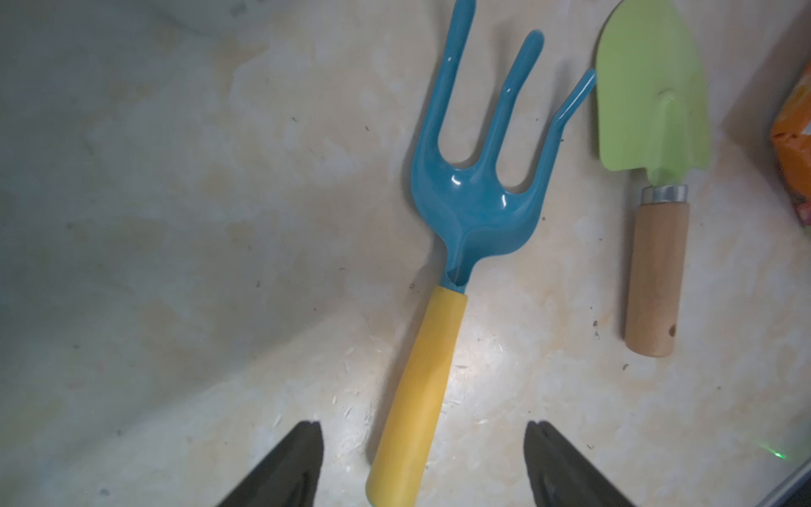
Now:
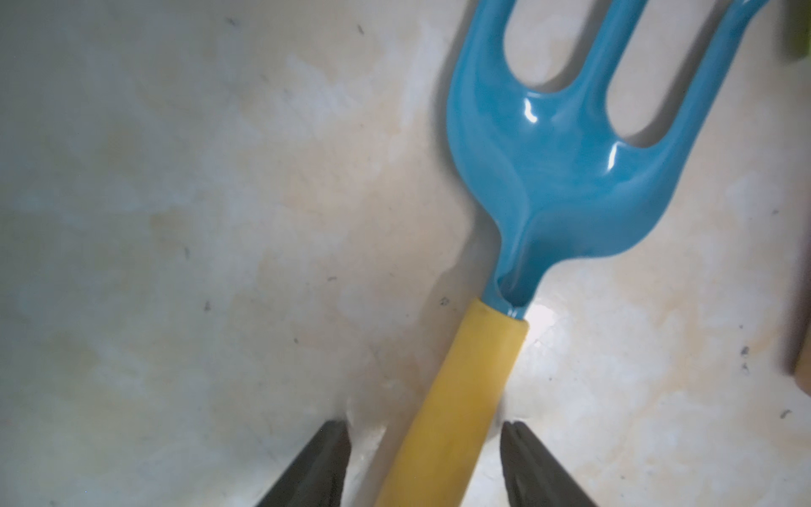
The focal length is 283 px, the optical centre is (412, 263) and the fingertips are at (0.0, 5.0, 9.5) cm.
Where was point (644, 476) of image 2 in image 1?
[543, 411]
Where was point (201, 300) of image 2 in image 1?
[254, 280]
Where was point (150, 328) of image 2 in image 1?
[217, 298]
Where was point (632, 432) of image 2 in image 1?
[532, 378]
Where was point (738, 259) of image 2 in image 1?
[584, 266]
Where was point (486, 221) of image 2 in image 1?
[437, 238]
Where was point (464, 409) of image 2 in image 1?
[435, 354]
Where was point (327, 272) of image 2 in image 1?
[338, 264]
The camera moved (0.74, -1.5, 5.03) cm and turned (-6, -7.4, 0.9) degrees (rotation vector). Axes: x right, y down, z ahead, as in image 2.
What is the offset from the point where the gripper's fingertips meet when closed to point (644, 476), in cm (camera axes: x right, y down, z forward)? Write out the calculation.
Match in image 1: (543, 411)
Lens distortion: small
Without the rotation = (543, 411) rotated by (6, 7.4, -0.9) degrees = (585, 382)
Disparity in y = 382 - 476 = -94 px
Pixels from centre = 382 - 263 = 119 px
Depth = (focal length · move down - pixels from centre · move ahead) / disparity = (283 · (-1.5) - 119 · 5.03) / (-94) = (-424.5 - 598.57) / (-94) = -1023.07 / (-94) = 10.9 cm
Right of the camera ≈ 8.9 cm
Down from the camera ≈ 7.7 cm
Offset = (right, down, depth) - fingertips = (8.9, 7.7, 10.9) - (0.0, 5.0, 9.5) = (8.9, 2.7, 1.4) cm
Would closing now pinch that exact spot? no
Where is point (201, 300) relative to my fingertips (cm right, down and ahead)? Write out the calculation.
Match in image 1: (254, 280)
Lens distortion: small
Without the rotation = (254, 280) rotated by (6, 7.4, -0.9) degrees = (299, 252)
Disparity in x = 299 - 201 = 98 px
Pixels from centre = 299 - 412 = -113 px
Depth = (focal length · move right - pixels from centre · move ahead) / disparity = (283 · 0.74 - (-113) · 5.03) / 98 = (209.42 - (-568.39)) / 98 = 777.81 / 98 = 7.9 cm
Right of the camera = (x - centre x) · depth / focal length = (201 - 412) · 7.9 / 283 = -5.9 cm
Down from the camera = (y - centre y) · depth / focal length = (300 - 263) · 7.9 / 283 = 1.0 cm
Offset = (right, down, depth) - fingertips = (-5.9, 1.0, 7.9) - (0.0, 5.0, 9.5) = (-5.9, -4.0, -1.6) cm
Would closing now pinch that exact spot? no
